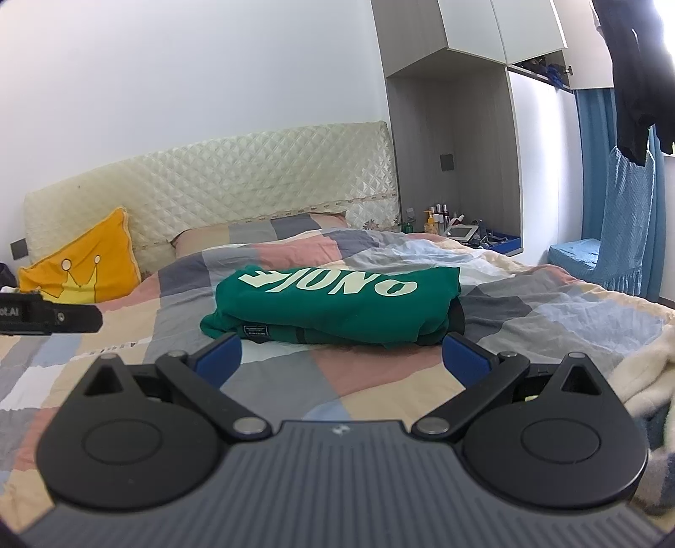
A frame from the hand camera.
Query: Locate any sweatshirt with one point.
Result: x=338, y=304
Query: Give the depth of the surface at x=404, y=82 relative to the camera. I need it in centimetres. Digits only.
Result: 139.3
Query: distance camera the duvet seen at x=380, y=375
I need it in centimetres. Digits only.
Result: 43.0
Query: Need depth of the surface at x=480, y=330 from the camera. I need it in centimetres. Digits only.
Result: 48.4
